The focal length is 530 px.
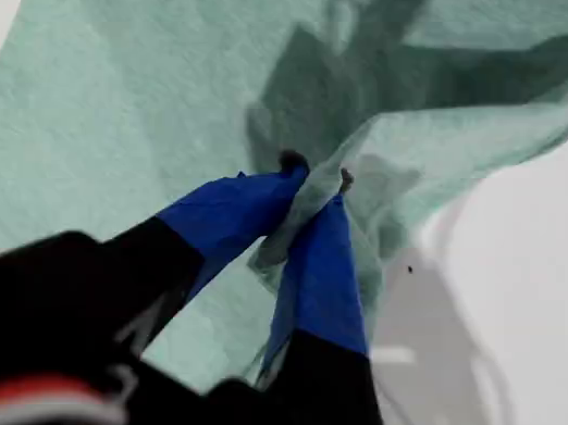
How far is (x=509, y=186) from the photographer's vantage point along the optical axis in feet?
0.599

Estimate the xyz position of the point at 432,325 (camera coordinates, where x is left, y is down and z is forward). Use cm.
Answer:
(-5.9, 4.5, 20.9)

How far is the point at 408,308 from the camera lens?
212 millimetres

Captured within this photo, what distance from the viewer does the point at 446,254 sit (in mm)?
198

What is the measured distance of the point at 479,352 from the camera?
20.4cm

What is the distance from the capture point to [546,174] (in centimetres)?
17.7

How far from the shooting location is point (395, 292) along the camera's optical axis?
0.212 metres

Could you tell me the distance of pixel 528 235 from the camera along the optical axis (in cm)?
18.4

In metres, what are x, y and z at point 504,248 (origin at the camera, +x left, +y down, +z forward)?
(-0.079, 0.013, 0.189)

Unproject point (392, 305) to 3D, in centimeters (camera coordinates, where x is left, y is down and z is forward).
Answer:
(-4.4, 3.8, 21.5)

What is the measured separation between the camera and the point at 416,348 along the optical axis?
0.215m

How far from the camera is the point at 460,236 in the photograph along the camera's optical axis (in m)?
0.194
